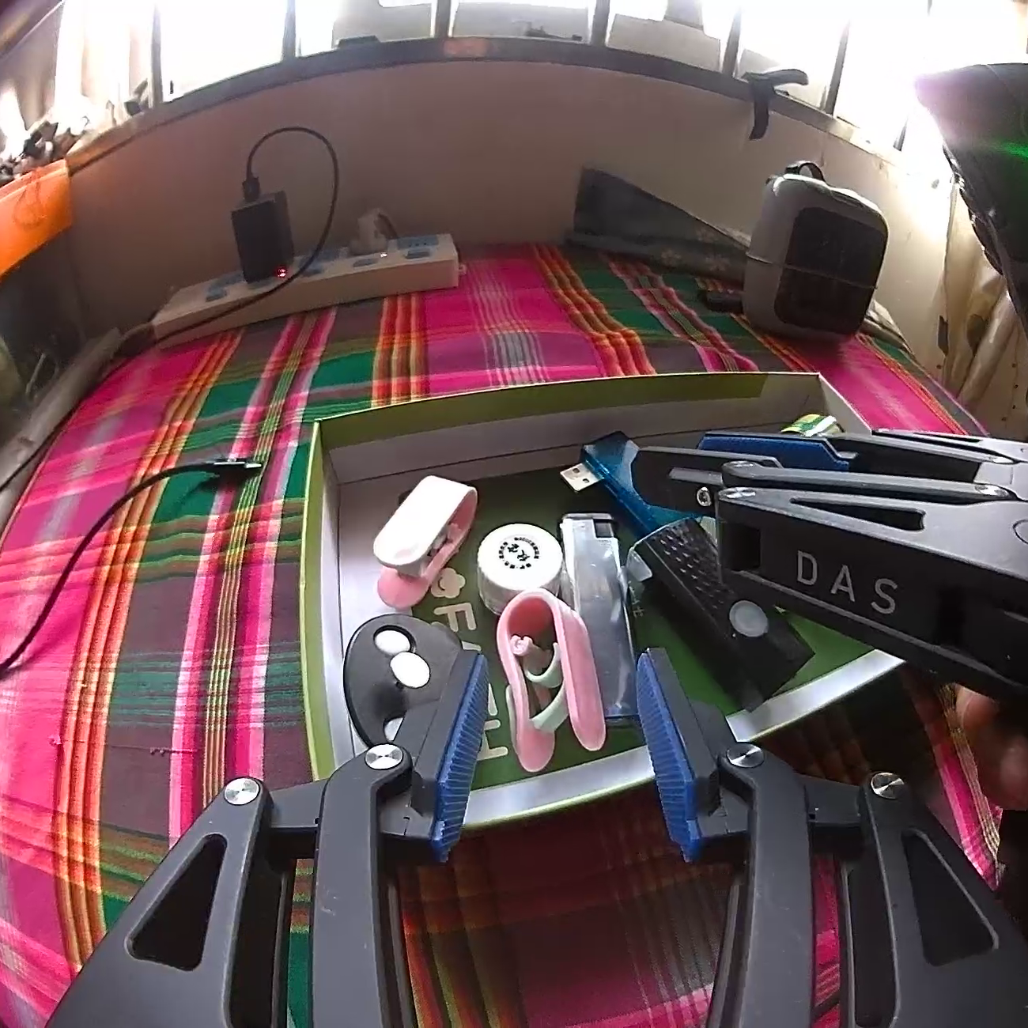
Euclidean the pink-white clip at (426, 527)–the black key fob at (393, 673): 0.049 m
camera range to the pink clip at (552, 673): 0.129 m
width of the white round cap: 0.028 m
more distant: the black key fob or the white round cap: The white round cap
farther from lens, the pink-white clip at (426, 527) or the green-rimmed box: The green-rimmed box
